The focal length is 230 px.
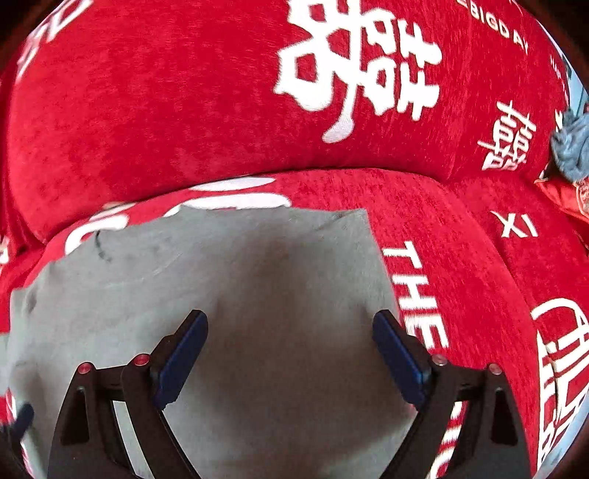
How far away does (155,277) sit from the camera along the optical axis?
164 millimetres

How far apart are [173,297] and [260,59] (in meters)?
0.208

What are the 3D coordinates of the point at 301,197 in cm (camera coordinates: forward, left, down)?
(23.4, -1.3, -5.6)

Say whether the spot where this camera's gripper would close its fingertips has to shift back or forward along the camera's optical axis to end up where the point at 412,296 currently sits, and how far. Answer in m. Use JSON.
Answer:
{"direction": "forward", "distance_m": 0.023}

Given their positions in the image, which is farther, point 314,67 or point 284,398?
point 314,67

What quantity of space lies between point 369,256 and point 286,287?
0.061 meters

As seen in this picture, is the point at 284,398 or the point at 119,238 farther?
the point at 119,238

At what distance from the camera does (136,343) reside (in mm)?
128

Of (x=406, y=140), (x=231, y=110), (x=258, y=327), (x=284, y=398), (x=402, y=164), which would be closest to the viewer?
(x=284, y=398)

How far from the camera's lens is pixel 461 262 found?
17.2cm

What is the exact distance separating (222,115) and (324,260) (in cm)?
15.8

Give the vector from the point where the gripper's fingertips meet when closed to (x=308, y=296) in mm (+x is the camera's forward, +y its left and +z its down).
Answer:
(14, -11, -8)

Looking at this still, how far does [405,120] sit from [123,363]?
1.132ft

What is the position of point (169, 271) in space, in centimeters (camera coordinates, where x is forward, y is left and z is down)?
(16.7, 9.8, 1.7)

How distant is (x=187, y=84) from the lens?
0.145 metres

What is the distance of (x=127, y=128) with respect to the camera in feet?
0.516

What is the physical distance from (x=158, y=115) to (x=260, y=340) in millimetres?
212

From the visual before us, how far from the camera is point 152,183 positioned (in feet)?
0.743

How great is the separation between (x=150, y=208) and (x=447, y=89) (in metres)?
0.397

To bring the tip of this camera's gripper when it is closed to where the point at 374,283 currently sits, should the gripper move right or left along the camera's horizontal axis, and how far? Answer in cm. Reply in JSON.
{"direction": "right", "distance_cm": 5.5}

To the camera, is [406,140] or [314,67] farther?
[406,140]

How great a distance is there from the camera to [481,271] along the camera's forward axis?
6.58 inches

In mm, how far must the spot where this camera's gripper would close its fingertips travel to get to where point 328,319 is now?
23

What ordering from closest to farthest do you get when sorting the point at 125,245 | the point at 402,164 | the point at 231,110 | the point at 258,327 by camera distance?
the point at 258,327
the point at 231,110
the point at 125,245
the point at 402,164

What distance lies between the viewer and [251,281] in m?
0.156

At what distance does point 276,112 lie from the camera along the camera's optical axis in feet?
0.596

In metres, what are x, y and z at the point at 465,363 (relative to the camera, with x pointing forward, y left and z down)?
(0.112, -0.129, 0.082)
